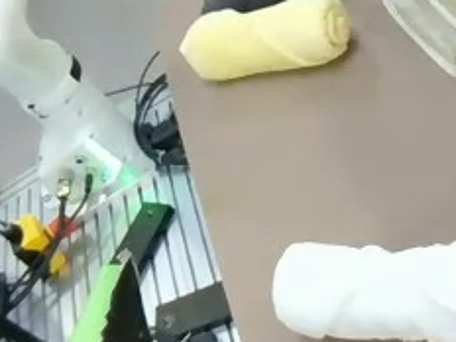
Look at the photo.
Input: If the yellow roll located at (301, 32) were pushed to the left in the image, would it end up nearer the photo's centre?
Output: yes
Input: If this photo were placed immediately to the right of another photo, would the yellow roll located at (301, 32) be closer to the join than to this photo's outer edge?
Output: no
